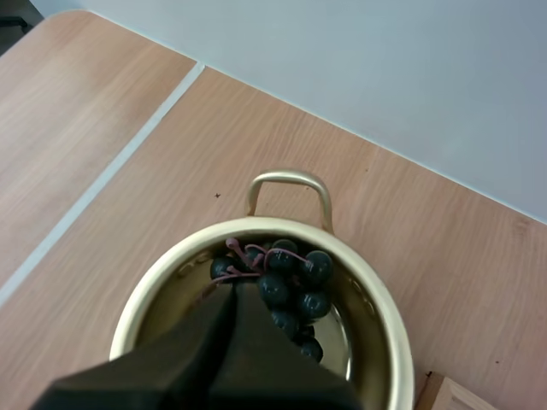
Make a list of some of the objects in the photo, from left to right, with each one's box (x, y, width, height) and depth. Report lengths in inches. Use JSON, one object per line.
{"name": "gold metal pot", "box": [110, 170, 305, 240], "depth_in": 8.2}
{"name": "dark grape bunch", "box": [210, 238, 123, 124], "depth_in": 7.9}

